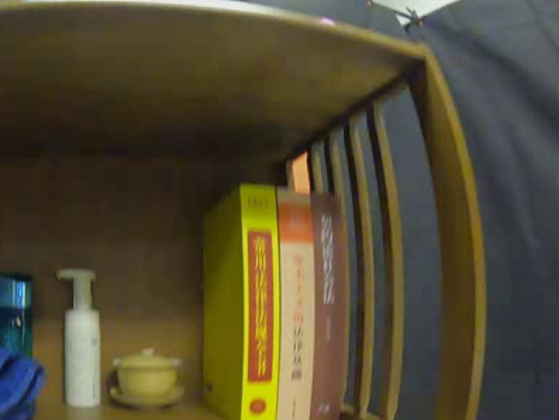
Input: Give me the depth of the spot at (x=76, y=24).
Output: 35.2cm
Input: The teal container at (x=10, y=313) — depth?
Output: 51.9cm
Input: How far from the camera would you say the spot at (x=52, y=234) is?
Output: 62.8cm
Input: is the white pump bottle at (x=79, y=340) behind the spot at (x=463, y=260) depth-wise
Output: yes
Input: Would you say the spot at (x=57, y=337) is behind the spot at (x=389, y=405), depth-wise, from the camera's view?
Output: yes
